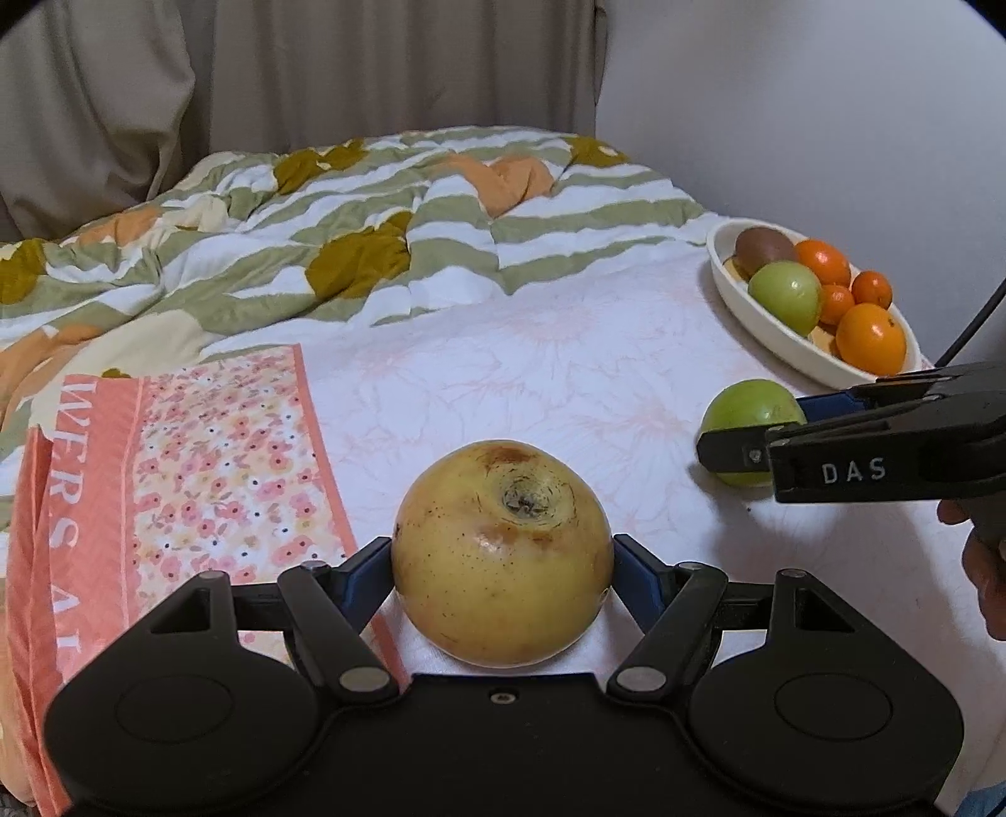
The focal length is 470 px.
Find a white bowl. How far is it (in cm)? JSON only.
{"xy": [759, 322], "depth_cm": 25.3}
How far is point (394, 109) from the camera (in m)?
1.024
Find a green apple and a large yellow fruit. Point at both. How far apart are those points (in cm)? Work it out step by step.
Green apple: at (784, 288), depth ≈ 24.6 cm
Large yellow fruit: at (501, 545), depth ≈ 11.3 cm
Offset across the image ≈ 21.4 cm
Depth offset = 24.6 - 11.3 = 13.3 cm
Distance = √(offset across the image² + depth offset²) = √(21.4² + 13.3²) = 25.2 cm
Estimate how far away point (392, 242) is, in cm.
59.0
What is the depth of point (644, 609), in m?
0.114
